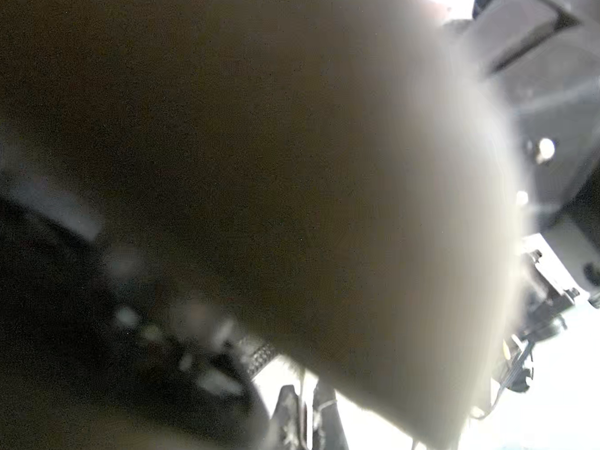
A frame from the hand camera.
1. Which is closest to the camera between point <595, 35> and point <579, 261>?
point <595, 35>
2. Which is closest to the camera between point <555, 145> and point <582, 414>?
point <555, 145>
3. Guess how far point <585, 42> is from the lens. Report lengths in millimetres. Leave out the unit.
71
